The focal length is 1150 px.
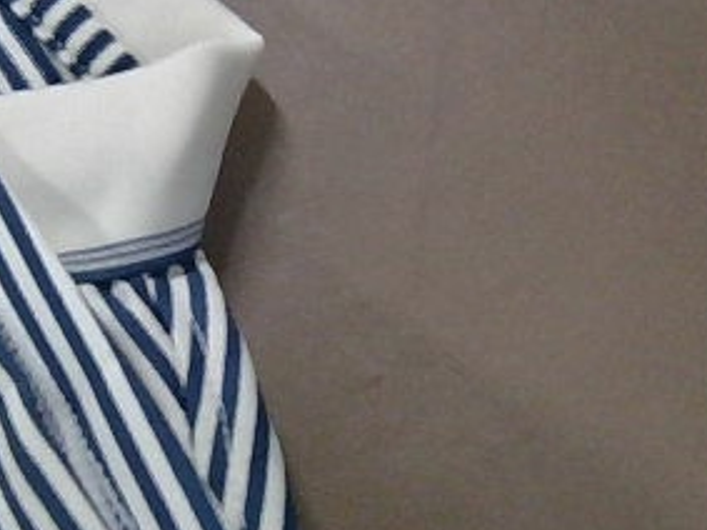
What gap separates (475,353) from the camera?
8.72 inches

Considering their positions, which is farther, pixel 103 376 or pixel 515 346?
pixel 515 346

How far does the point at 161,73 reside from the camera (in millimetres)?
210

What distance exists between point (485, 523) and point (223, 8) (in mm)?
109

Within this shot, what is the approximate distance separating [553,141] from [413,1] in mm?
39

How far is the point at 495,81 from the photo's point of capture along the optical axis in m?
0.232

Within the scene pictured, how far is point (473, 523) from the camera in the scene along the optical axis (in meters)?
0.215

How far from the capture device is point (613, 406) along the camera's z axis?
0.220m

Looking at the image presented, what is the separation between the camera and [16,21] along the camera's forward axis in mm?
226

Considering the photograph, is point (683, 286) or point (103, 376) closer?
point (103, 376)

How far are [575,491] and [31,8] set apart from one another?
5.46 inches

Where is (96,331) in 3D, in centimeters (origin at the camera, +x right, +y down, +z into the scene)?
(-4.6, 1.2, 20.1)

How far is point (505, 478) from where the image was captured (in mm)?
217

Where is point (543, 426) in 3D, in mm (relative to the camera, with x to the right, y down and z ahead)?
(35, 30, 219)

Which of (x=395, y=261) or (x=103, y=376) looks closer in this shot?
(x=103, y=376)

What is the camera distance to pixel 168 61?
210 mm

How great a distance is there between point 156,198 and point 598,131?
85mm

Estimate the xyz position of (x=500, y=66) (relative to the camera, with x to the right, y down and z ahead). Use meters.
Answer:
(0.028, -0.038, 0.232)

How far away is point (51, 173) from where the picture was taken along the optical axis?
21.0cm

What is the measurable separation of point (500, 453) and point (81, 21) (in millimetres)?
115
